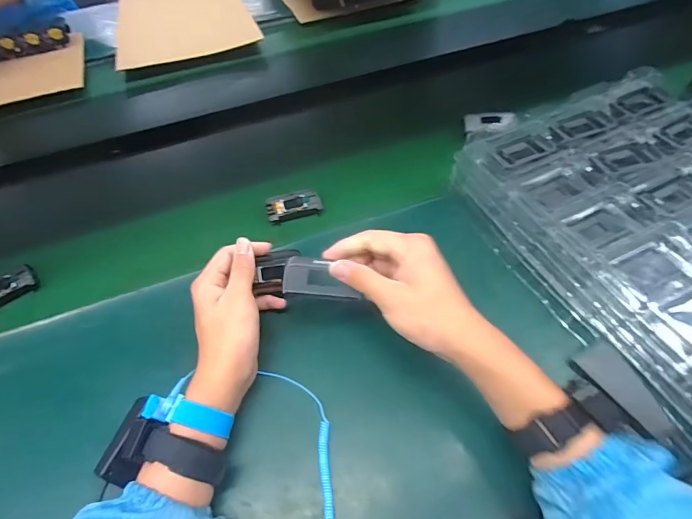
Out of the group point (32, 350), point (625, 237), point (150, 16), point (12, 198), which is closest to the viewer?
point (32, 350)

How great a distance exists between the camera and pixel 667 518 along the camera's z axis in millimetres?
268

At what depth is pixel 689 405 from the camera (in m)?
0.364

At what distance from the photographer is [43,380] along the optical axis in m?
0.386

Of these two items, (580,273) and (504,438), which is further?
(580,273)

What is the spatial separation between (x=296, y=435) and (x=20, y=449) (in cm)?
26.8

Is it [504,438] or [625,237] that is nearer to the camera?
[504,438]

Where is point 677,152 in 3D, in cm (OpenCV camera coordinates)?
(36.6, -12.0, 48.7)

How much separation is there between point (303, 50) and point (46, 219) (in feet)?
2.091

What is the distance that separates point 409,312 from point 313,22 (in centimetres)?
81.8

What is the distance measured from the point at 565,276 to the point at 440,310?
175 millimetres

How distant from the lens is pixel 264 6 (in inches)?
39.28

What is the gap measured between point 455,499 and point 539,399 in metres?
0.123

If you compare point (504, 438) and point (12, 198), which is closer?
point (504, 438)

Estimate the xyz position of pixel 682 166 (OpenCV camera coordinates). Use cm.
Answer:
(37.1, -10.3, 48.7)

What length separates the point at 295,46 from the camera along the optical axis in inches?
33.85

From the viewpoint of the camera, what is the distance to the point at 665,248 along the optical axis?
427 millimetres

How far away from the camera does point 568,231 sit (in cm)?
43.5

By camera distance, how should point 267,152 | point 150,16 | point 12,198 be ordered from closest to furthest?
point 12,198 → point 150,16 → point 267,152

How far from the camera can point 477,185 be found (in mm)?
503

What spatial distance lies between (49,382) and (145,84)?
631mm

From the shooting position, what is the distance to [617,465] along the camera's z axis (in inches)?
11.22

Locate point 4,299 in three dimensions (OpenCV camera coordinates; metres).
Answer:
(-0.413, 0.048, 0.453)
